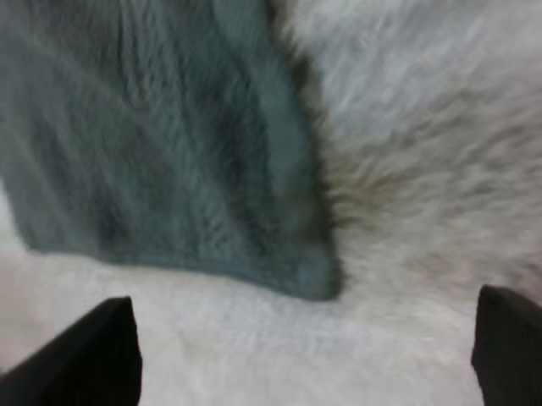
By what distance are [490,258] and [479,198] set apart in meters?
0.015

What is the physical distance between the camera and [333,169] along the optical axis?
15.1 cm

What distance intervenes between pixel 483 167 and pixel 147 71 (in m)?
0.119

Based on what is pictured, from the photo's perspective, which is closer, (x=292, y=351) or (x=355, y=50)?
(x=355, y=50)

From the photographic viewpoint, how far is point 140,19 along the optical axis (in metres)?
0.177

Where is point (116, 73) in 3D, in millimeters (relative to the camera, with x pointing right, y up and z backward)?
(-61, 53, -199)

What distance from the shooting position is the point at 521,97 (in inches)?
4.38

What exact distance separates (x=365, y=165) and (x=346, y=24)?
37 millimetres

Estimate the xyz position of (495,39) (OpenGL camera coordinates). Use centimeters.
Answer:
(4.7, 3.7, -11.1)

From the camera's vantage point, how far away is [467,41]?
11.5cm

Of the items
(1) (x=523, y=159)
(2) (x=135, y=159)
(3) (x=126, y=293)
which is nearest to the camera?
(1) (x=523, y=159)

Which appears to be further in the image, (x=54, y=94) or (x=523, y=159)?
(x=54, y=94)

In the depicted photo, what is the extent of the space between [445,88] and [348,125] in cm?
2.9

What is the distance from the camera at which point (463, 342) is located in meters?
0.141

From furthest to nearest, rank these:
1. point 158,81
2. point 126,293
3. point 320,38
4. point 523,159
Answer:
1. point 126,293
2. point 158,81
3. point 320,38
4. point 523,159

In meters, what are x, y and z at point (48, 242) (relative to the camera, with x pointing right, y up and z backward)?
(-0.142, -0.020, -0.324)

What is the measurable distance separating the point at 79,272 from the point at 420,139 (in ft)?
0.803

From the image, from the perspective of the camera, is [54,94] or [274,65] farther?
[54,94]

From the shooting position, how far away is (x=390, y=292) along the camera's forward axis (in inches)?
6.00

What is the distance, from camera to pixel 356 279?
160mm

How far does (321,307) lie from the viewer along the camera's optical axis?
0.576 feet

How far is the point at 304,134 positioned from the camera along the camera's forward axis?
149 millimetres

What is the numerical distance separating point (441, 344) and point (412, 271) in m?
0.023
